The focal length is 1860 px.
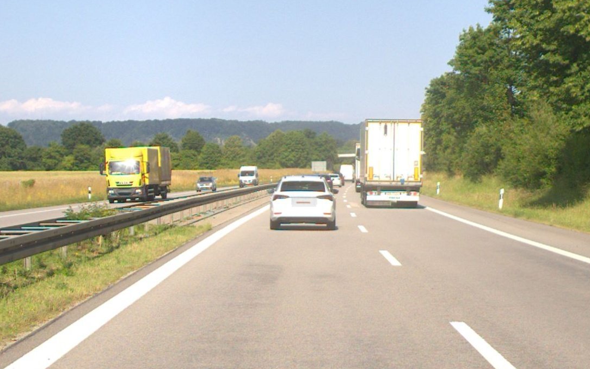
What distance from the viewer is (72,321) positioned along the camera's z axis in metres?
18.4

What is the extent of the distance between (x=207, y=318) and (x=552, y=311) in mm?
4075

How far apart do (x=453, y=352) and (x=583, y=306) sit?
6121 mm

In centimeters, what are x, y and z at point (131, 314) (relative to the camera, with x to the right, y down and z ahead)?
(-170, 135, 1950)

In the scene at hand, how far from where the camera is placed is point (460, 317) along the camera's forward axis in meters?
19.6

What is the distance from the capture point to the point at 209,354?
50.5 feet

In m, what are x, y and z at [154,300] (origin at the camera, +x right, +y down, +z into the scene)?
(-1.63, 1.33, 21.65)

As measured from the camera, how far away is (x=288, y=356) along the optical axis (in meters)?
15.3

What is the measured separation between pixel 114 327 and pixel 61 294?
3.84 m

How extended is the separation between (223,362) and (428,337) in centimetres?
295

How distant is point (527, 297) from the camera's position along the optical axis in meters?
22.9

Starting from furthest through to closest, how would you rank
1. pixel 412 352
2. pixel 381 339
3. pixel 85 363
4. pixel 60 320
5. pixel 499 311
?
pixel 499 311 → pixel 60 320 → pixel 381 339 → pixel 412 352 → pixel 85 363

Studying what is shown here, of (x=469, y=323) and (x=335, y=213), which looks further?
(x=335, y=213)

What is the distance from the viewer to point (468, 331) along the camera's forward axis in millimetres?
17912

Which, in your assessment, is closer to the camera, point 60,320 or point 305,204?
point 60,320

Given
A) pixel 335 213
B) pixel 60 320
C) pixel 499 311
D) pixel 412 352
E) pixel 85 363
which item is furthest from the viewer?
pixel 335 213

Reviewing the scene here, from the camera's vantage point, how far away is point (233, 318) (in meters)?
19.0

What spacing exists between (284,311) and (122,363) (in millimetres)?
5560

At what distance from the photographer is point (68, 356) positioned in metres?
15.1

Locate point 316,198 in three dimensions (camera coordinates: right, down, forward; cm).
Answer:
(56, 35, 4811)

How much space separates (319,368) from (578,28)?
6072 centimetres

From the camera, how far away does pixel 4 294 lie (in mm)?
21463

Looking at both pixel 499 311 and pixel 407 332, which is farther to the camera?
pixel 499 311
